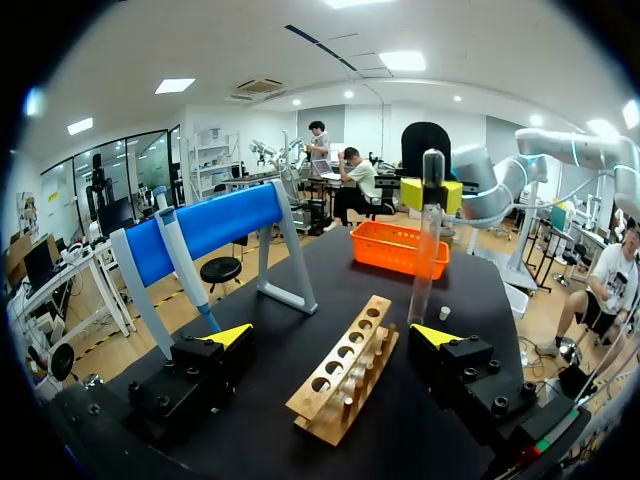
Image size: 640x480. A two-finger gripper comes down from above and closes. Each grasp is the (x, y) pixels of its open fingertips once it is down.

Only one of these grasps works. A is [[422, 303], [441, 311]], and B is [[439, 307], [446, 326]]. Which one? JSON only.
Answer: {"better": "B", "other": "finger_hits_object"}

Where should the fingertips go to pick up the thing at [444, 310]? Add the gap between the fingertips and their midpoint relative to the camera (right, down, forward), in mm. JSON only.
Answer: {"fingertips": [[433, 313], [453, 319]], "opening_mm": 52, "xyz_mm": [252, 147, 411]}

